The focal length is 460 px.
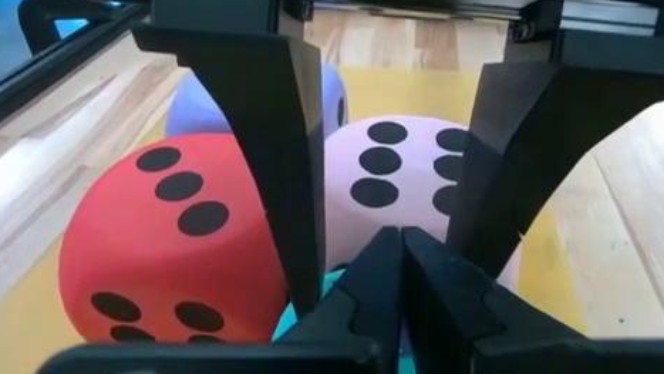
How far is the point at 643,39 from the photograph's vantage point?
8.1 cm

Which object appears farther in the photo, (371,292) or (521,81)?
(521,81)

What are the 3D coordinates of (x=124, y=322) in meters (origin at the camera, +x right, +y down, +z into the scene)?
(-0.071, 0.046, 0.164)

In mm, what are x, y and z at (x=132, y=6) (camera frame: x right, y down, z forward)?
(-225, -205, 527)

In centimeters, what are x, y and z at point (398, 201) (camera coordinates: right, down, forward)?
(2.4, 0.5, 16.1)

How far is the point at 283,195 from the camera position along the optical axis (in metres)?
0.10

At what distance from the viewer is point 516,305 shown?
0.07 metres

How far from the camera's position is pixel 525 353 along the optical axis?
0.05m

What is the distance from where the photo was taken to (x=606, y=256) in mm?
240

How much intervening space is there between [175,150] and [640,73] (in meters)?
0.16

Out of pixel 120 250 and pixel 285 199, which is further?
pixel 120 250

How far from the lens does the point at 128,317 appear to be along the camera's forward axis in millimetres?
161

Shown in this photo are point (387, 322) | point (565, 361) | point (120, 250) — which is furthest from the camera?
point (120, 250)

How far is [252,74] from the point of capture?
0.276 ft

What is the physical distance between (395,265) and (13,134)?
0.38 meters

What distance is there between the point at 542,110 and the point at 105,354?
7.9 centimetres

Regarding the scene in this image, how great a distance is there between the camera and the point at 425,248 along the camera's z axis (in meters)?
0.09

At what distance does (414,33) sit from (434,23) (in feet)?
0.13

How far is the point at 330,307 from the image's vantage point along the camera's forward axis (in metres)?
0.07

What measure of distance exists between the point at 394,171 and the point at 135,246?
0.302ft

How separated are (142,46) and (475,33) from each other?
1.503 feet

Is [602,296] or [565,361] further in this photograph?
[602,296]

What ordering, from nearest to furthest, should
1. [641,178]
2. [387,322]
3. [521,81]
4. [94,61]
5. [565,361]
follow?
[565,361]
[387,322]
[521,81]
[641,178]
[94,61]
